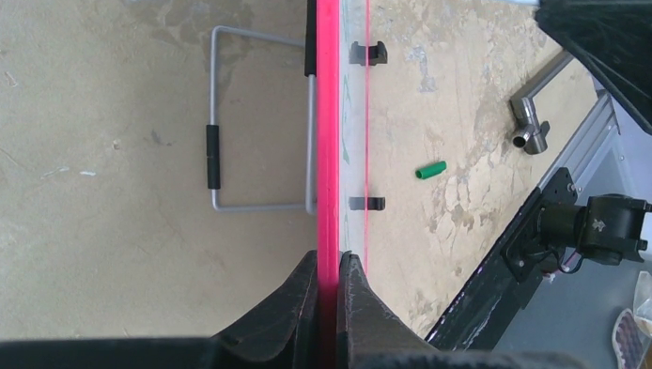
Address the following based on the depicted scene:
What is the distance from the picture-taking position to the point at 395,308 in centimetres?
46.1

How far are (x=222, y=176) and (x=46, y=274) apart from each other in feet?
0.459

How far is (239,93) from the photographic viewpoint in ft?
1.159

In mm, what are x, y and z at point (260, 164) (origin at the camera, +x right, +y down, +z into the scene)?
(-58, -17, 367)

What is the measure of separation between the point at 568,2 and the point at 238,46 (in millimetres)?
278

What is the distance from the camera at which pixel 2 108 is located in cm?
27.4

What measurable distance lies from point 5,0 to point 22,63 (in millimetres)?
39

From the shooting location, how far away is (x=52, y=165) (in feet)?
0.948

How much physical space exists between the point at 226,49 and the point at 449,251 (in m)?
0.350

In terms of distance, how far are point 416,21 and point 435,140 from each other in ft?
0.452

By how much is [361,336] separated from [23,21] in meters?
0.318

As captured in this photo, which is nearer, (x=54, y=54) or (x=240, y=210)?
(x=54, y=54)

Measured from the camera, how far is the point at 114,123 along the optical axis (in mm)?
307

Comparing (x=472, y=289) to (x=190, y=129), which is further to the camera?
(x=472, y=289)

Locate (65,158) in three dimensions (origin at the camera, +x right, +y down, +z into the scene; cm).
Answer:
(-18.1, -1.8, 29.3)

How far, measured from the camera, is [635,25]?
0.420 ft

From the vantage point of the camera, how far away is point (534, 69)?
579 mm

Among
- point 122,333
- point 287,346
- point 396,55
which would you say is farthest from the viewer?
point 396,55

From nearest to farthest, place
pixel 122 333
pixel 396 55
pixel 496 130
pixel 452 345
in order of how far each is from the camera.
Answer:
pixel 122 333
pixel 396 55
pixel 452 345
pixel 496 130

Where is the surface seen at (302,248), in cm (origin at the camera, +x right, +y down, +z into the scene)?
(-2.2, 6.2, 39.4)

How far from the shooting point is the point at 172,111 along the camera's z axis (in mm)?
327

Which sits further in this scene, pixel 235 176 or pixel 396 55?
pixel 396 55

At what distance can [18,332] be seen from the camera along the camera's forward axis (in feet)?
0.929
